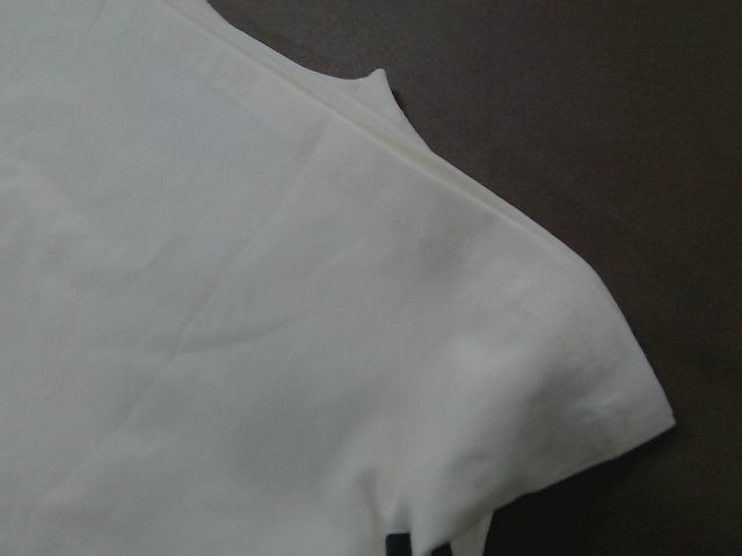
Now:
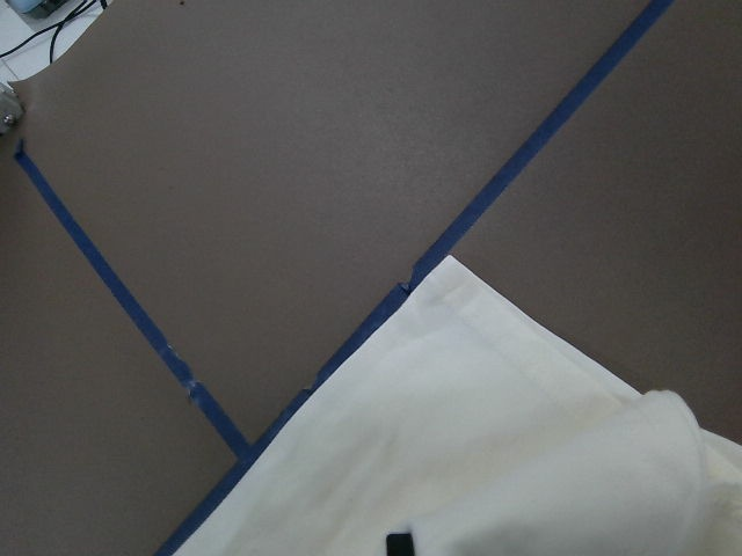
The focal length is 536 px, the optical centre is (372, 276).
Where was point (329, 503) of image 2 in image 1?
[17, 283]
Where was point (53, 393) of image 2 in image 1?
out of view
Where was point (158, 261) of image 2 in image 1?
out of view
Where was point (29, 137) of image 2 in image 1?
out of view
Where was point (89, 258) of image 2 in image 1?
out of view
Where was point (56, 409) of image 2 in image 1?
out of view
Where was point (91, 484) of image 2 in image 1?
out of view
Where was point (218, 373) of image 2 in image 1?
out of view
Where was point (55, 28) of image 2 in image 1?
out of view
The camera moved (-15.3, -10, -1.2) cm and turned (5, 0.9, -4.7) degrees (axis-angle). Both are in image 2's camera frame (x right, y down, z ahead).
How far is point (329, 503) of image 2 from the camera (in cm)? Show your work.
In image 1: (17, 283)
Lens distortion: small
With the camera's turn undone = (17, 283) rotated by (-5, -0.9, 4.7) degrees = (3, 300)
Disparity in x = 3 − 329 = -326 px
Pixels from centre = 3 − 372 = -369 px
Depth = (focal length × move right − pixels from centre × move ahead) ÷ disparity = (536 × (-15.3) − (-369) × (-1.2)) ÷ (-326) = (-8200.8 − 442.8) ÷ (-326) = -8643.6 ÷ (-326) = 26.5 cm
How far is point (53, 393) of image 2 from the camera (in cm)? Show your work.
In image 1: out of view, so can't triangulate
Depth by eye ≈ 35.5 cm
